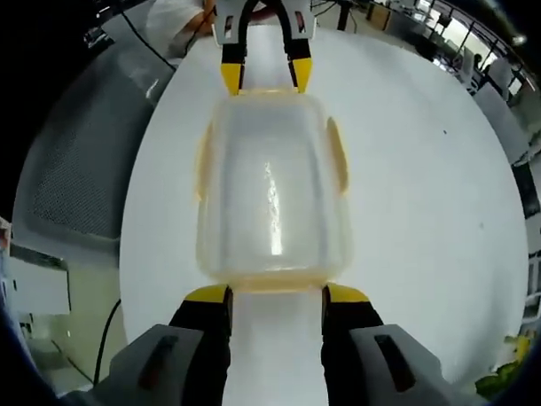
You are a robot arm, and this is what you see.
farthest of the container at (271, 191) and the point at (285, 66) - the point at (285, 66)
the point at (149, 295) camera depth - 169 millimeters
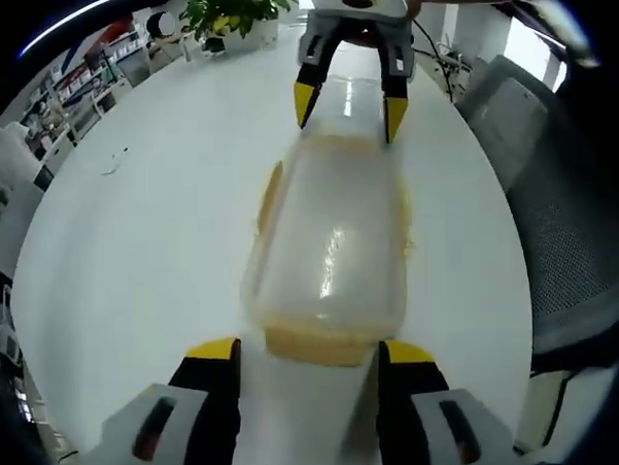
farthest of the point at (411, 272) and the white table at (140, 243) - the white table at (140, 243)
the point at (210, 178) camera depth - 204 millimeters
